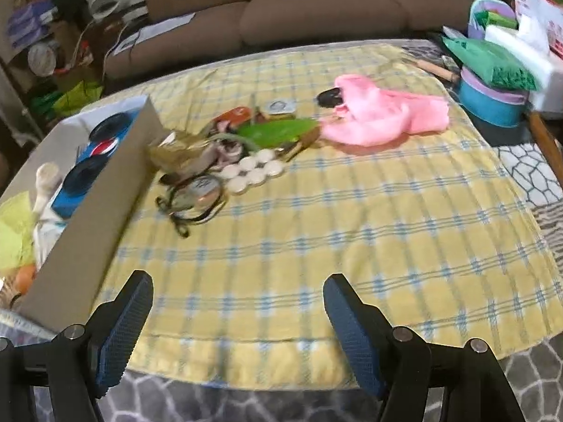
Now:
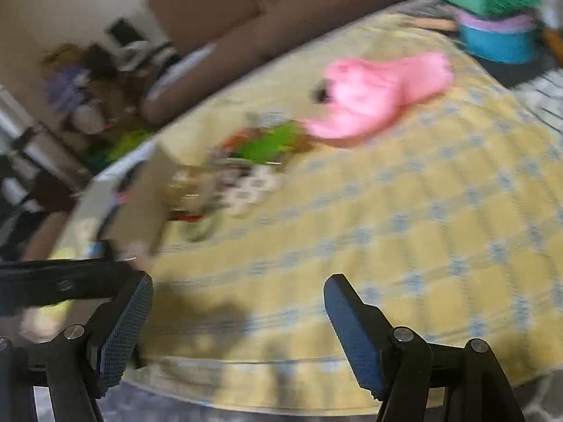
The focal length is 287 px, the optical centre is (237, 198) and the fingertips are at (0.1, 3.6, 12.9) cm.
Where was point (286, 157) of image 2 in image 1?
[295, 148]
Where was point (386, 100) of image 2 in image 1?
[396, 124]
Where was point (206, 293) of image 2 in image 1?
[201, 266]
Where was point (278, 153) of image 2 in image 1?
[289, 143]
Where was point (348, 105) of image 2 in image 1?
[360, 118]
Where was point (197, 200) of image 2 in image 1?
[192, 169]
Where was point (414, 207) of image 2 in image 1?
[413, 218]
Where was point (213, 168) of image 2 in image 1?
[212, 140]
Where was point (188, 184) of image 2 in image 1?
[186, 151]
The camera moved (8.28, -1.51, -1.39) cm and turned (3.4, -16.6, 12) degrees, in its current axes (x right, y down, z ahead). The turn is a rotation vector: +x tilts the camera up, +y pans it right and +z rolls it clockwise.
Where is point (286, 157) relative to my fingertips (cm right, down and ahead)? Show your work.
Match in image 1: (295, 148)
Lens distortion: small
Without the rotation = (295, 148) rotated by (-3.4, 16.6, -12) degrees = (376, 140)
Parallax in x = 376 − 286 = 90 px
Pixels from centre = 376 − 237 = 139 px
Depth = (focal length × move right − pixels from centre × move ahead) / parallax = (287 × 8.28 − 139 × (-1.39)) / 90 = (2376.36 − (-193.21)) / 90 = 2569.57 / 90 = 28.6 cm
Right of the camera = (x − centre x) × depth / focal length = (286 − 237) × 28.6 / 287 = 4.9 cm
Down from the camera = (y − centre y) × depth / focal length = (157 − 198) × 28.6 / 287 = -4.1 cm
Offset = (right, down, depth) − fingertips = (4.9, -4.1, 28.6) − (0.1, 3.6, 12.9) = (4.8, -7.7, 15.7) cm
Between the fingers? no
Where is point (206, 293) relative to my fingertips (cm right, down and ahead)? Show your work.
Match in image 1: (201, 266)
Lens distortion: small
Without the rotation = (201, 266) rotated by (-3.4, 16.6, -12) degrees = (302, 283)
Parallax in x = 302 − 206 = 96 px
Pixels from centre = 302 − 237 = 65 px
Depth = (focal length × move right − pixels from centre × move ahead) / parallax = (287 × 8.28 − 65 × (-1.39)) / 96 = (2376.36 − (-90.35)) / 96 = 2466.71 / 96 = 25.7 cm
Right of the camera ≈ -2.9 cm
Down from the camera ≈ 8.9 cm
Offset = (right, down, depth) − fingertips = (-2.9, 8.9, 25.7) − (0.1, 3.6, 12.9) = (-3.0, 5.3, 12.8) cm
Between the fingers? no
